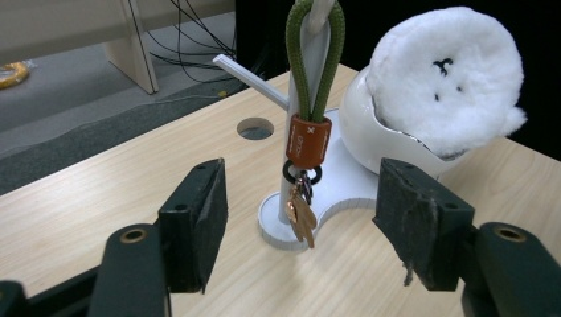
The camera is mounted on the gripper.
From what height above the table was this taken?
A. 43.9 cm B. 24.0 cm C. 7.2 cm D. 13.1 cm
B
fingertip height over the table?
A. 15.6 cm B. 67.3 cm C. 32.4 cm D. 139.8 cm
A
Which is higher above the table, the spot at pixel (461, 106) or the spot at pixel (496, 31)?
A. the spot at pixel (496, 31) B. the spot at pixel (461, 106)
A
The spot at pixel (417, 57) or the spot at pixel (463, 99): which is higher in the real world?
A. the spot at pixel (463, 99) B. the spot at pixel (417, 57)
B
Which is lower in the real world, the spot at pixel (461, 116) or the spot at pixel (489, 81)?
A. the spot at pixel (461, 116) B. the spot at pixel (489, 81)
A
